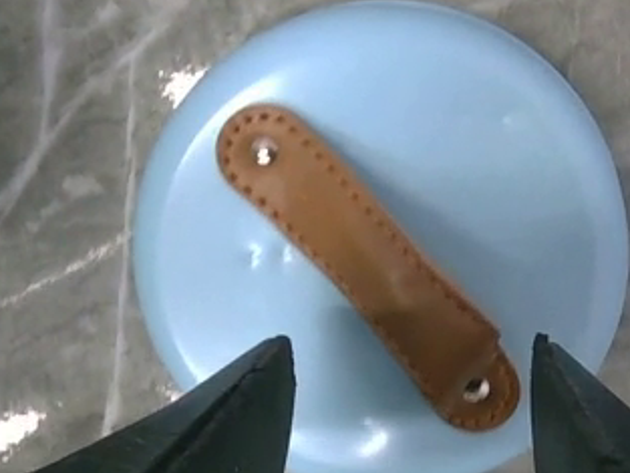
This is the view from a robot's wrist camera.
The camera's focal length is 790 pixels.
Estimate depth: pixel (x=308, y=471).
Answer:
177 mm
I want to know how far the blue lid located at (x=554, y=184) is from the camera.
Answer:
152 mm
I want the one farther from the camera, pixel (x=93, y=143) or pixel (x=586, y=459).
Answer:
Pixel (x=93, y=143)
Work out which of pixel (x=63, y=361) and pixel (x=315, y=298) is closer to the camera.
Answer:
Pixel (x=315, y=298)
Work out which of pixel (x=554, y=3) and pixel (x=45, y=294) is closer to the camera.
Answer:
Pixel (x=554, y=3)
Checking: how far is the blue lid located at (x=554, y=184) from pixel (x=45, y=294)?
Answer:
126 mm
